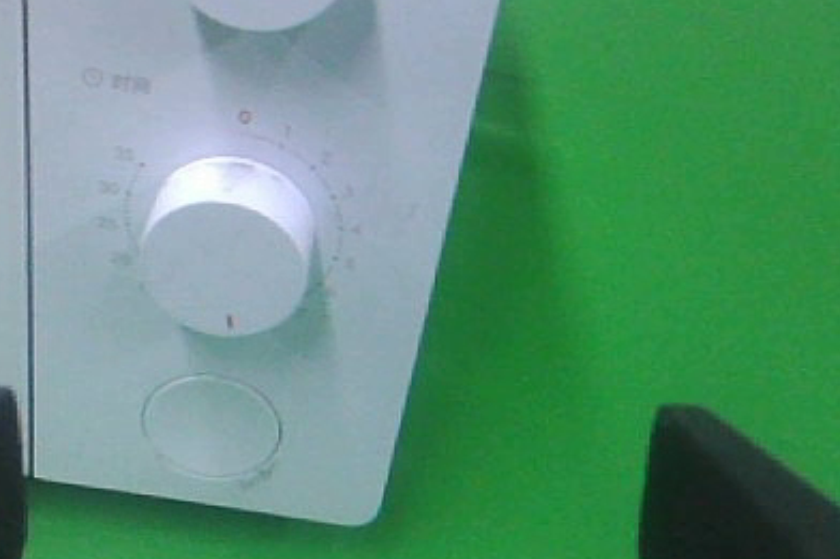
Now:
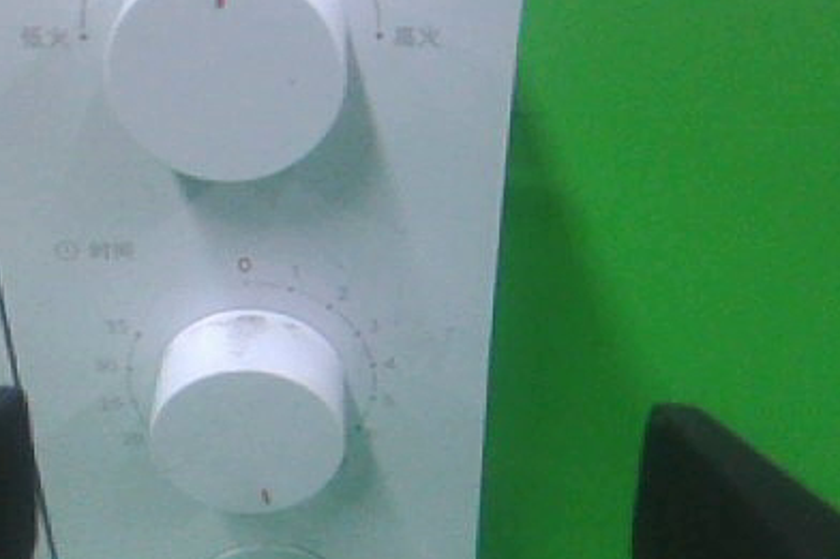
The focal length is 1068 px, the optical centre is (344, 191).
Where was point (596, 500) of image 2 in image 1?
[522, 412]
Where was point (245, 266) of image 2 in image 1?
[245, 118]
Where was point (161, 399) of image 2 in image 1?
[154, 218]
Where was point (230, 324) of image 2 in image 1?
[224, 166]
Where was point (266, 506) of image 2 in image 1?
[229, 331]
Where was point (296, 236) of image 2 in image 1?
[292, 98]
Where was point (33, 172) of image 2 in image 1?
[72, 1]
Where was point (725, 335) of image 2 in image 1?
[667, 296]
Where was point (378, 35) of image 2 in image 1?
out of view
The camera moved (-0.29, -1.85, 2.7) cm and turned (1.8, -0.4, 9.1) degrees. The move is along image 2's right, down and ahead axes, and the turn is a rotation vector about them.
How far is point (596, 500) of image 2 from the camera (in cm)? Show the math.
Same point in image 1: (522, 412)
Lens distortion: small
With the camera's turn undone = (522, 412) rotated by (-1.8, 0.4, -9.1) degrees = (567, 416)
Disparity in y = 416 − 500 = -84 px
Pixels from centre = 416 − 191 = 225 px
Depth = (focal length × move down − pixels from centre × move ahead) ÷ disparity = (1068 × (-1.85) − 225 × 2.7) ÷ (-84) = (-1975.8 − 607.5) ÷ (-84) = -2583.3 ÷ (-84) = 30.8 cm
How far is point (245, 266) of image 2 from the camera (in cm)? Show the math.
Same point in image 1: (245, 118)
Lens distortion: small
With the camera's turn undone = (245, 118) rotated by (-1.8, 0.4, -9.1) degrees = (245, 167)
Disparity in y = 167 − 266 = -99 px
Pixels from centre = 167 − 191 = -24 px
Depth = (focal length × move down − pixels from centre × move ahead) ÷ disparity = (1068 × (-1.85) − (-24) × 2.7) ÷ (-99) = (-1975.8 − (-64.8)) ÷ (-99) = -1911 ÷ (-99) = 19.3 cm
